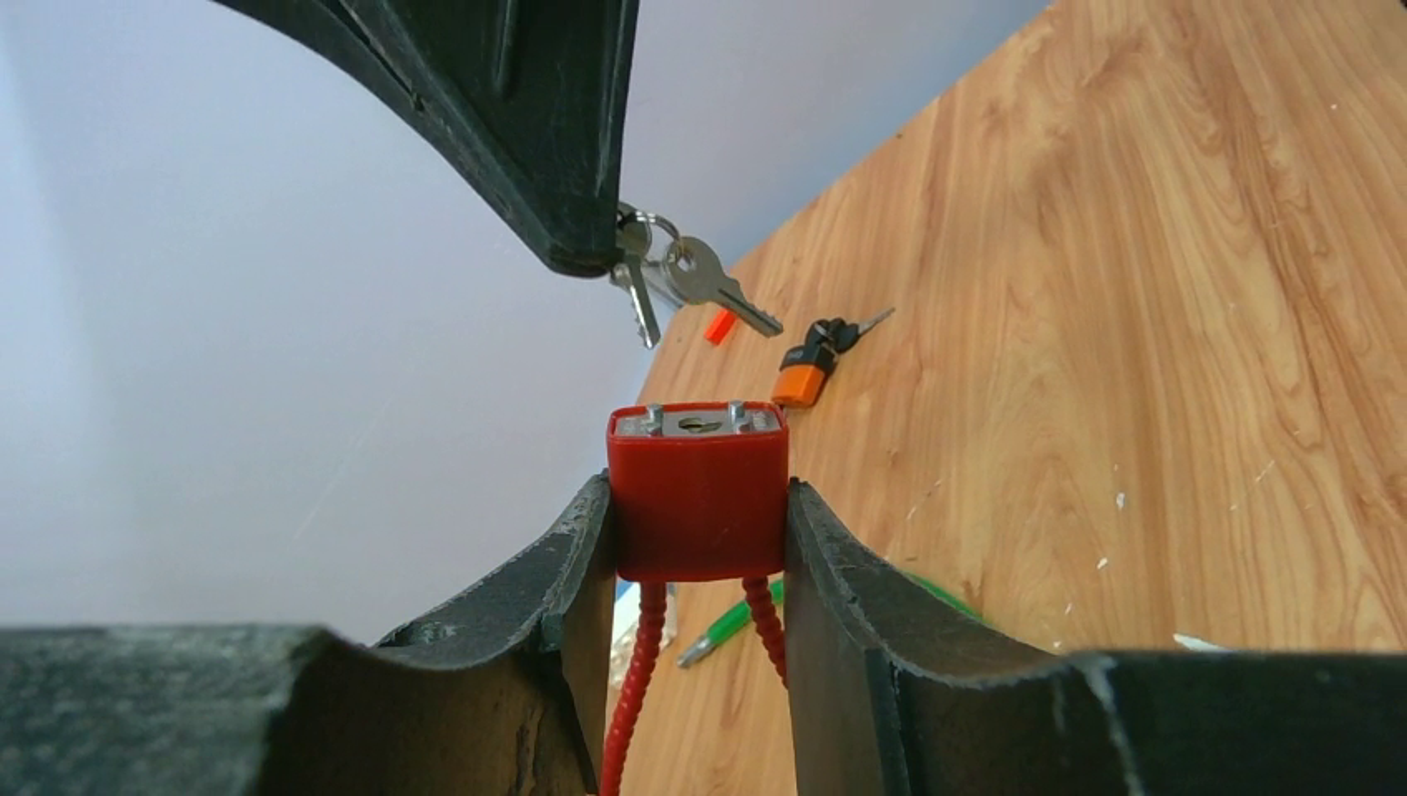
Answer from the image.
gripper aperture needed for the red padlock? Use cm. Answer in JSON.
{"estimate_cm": 3.2}
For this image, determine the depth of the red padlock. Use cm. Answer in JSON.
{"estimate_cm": 12.8}
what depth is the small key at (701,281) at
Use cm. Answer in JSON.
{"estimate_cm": 14.8}
